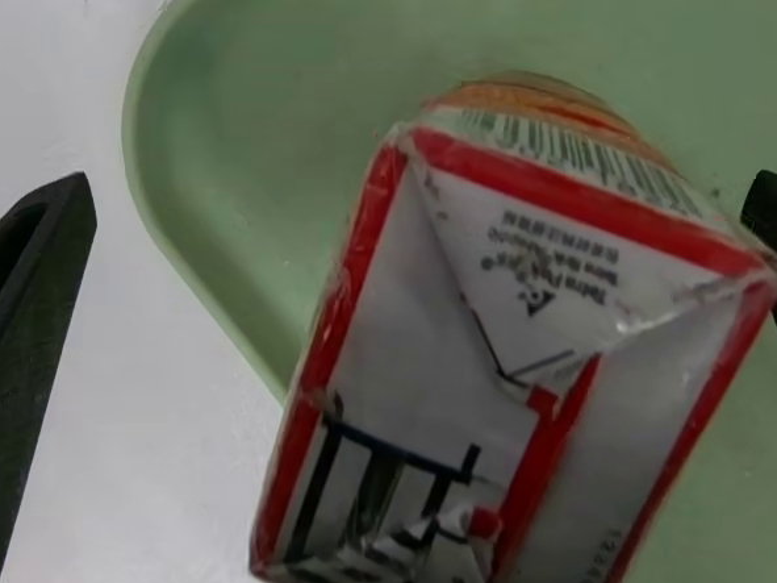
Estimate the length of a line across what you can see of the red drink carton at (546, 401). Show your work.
Real size ≈ 3.3 cm
Edges: (327, 285), (679, 471)
Size in pixels = √((679 − 327)² + (471 − 285)²) = 398 px
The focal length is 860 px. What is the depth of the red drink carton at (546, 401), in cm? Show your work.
Distance from the camera = focal length × real size / size in pixels = 860 × 3.3 / 398 = 7.1 cm
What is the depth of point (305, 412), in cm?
7.7
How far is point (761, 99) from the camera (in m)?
0.149
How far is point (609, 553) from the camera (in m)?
0.073
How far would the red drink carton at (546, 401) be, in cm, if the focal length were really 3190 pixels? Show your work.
Distance from the camera = focal length × real size / size in pixels = 3190 × 3.3 / 398 = 26.4 cm
